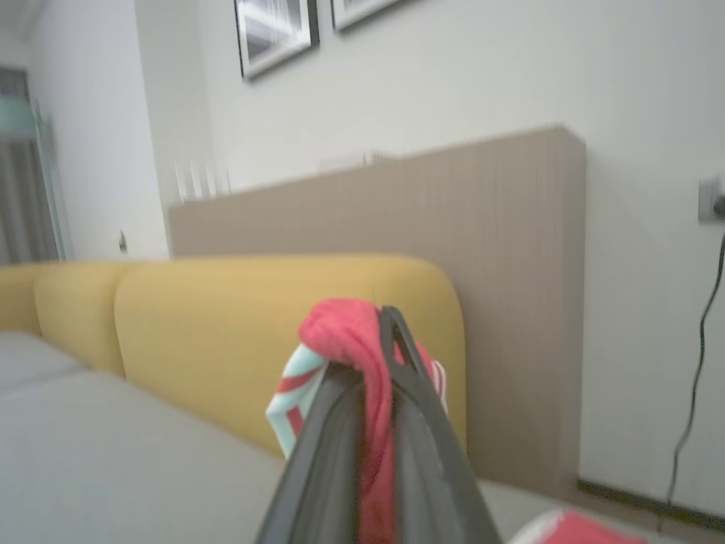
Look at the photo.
Which is the closer of the two, the surface at (37, 88) or the surface at (237, 351)? the surface at (237, 351)
What depth does the camera see the surface at (503, 380) at? 0.735 m
Say how far the surface at (276, 335) is from the surface at (237, 351). 0.142 m
depth check: the surface at (612, 156) beyond the surface at (65, 115)? Write 1 for yes and 0 for no. 0
What is the depth value of the surface at (454, 209)? 0.762 m
Find the real distance, not the image one, between the surface at (454, 209) and the surface at (37, 88). 3.264 m
So how far away from us is the surface at (276, 335) in this picture? 0.676 m
